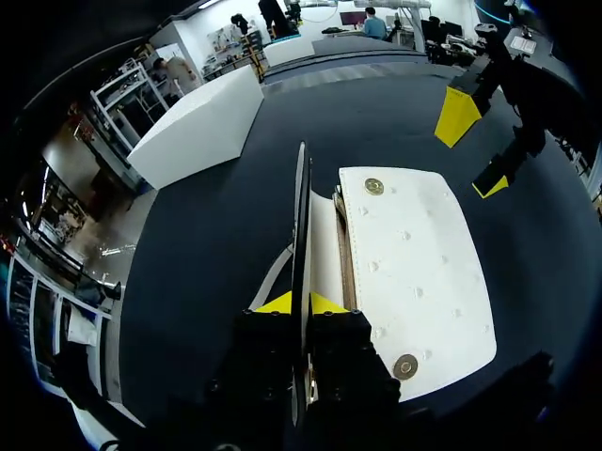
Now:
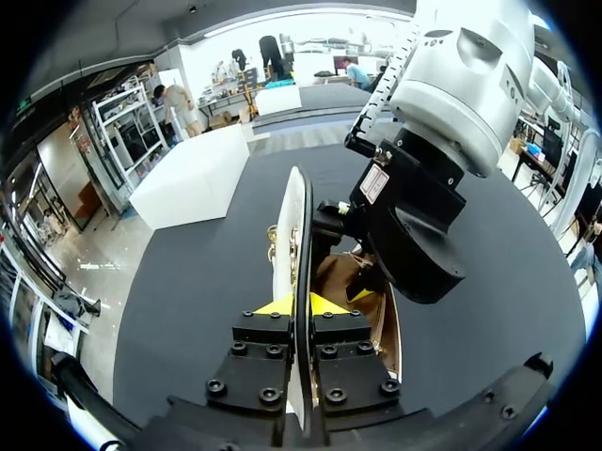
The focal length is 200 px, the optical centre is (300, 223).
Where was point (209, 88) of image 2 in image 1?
[212, 57]
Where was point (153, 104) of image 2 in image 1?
[155, 80]
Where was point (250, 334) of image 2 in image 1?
on the gripper
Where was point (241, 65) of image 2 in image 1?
[243, 29]
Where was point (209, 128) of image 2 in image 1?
hidden
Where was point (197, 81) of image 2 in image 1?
[197, 52]
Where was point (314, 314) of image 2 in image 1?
on the gripper
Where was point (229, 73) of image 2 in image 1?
[232, 39]
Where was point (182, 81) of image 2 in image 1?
[182, 53]
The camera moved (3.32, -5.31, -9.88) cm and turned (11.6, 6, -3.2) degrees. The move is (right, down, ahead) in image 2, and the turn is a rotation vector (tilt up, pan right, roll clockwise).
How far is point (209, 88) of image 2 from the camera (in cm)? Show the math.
In image 1: (212, 57)
Lens distortion: too large to triangulate
Estimated depth ≈ 415.0 cm
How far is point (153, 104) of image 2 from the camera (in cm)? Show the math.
In image 1: (155, 80)
Lens distortion: too large to triangulate
Estimated depth ≈ 274.4 cm
